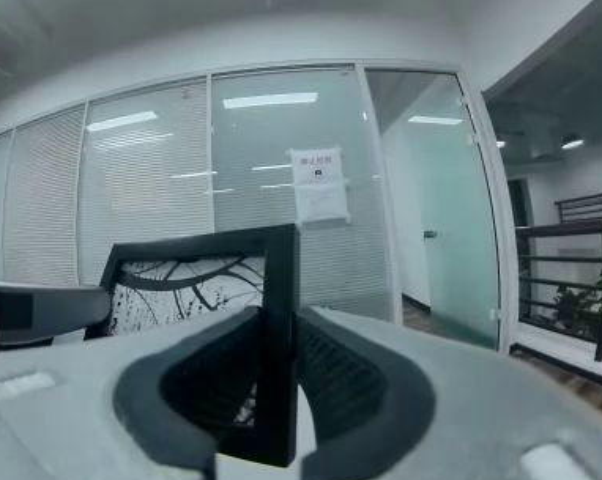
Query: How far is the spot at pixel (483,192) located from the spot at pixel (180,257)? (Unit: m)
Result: 2.31
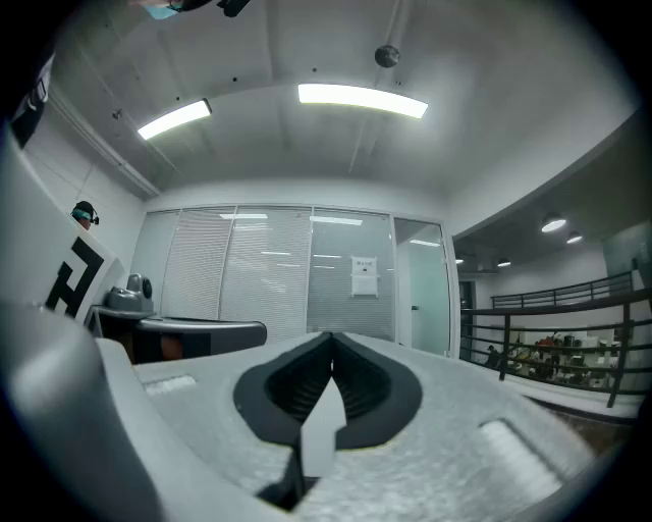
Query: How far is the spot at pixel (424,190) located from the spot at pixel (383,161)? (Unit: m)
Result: 0.87
